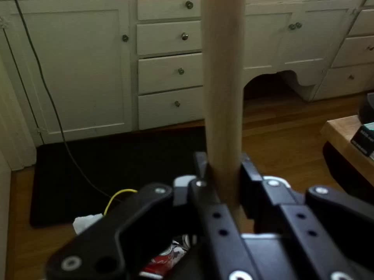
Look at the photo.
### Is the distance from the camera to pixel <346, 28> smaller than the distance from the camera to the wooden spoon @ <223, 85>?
no

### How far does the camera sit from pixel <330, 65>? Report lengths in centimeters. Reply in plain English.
Somewhere near 189 centimeters.

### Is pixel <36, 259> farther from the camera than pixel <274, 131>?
no

